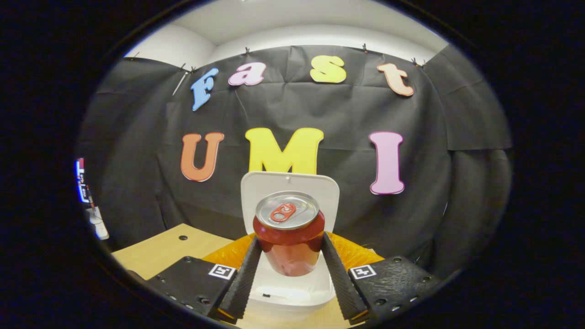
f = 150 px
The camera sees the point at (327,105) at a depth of 60 centimetres.
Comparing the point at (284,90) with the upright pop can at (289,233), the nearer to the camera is the upright pop can at (289,233).
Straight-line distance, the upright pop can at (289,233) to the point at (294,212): 2 centimetres.
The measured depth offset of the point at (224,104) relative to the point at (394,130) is 14 centimetres.
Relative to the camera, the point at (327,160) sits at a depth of 59 centimetres.
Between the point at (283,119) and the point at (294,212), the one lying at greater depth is the point at (283,119).
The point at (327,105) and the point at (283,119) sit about 22 centimetres from each other.
